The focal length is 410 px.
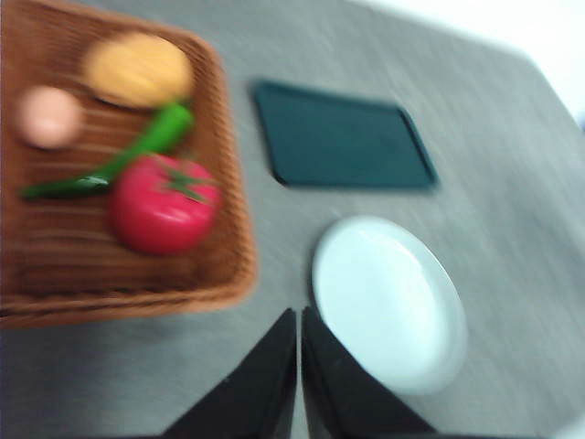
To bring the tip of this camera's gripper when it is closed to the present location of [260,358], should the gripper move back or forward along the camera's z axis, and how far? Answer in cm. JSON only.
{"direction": "back", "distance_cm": 3.2}

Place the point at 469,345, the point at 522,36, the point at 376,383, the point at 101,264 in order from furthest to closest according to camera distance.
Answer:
1. the point at 522,36
2. the point at 469,345
3. the point at 101,264
4. the point at 376,383

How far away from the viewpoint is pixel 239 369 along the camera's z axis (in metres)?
0.09

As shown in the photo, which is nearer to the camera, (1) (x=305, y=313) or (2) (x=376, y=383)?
(2) (x=376, y=383)

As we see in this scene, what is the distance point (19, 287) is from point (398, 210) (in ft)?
1.35

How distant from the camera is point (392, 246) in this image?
0.49 m

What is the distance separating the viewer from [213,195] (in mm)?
332

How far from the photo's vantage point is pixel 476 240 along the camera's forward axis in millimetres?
586

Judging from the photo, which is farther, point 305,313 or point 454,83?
point 454,83

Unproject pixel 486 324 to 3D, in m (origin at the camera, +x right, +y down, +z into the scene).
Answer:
(0.229, 0.127, 0.510)

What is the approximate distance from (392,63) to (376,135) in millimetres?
209

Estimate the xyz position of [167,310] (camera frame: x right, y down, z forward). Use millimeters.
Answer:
(-89, 61, 282)

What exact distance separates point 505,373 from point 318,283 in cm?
25.7

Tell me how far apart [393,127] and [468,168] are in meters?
0.15

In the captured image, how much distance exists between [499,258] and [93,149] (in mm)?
528

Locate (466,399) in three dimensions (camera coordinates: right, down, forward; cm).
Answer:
(17.6, 18.9, 43.9)

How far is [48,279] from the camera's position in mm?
306

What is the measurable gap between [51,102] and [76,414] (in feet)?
0.77

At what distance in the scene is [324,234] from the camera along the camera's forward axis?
46.2 centimetres

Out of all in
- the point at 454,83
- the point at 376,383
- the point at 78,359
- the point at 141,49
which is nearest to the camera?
the point at 376,383

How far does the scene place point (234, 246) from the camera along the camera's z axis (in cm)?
33.6

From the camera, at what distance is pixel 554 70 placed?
1094mm

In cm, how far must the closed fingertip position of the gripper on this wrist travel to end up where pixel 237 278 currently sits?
19.9

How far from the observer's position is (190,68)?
41.9 cm

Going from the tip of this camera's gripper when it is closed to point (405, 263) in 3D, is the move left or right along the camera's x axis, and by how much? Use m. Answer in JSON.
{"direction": "right", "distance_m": 0.124}

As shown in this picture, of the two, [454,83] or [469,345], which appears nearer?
[469,345]

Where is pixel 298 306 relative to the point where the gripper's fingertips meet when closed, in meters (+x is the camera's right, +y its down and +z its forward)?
(-0.002, 0.054, 0.278)
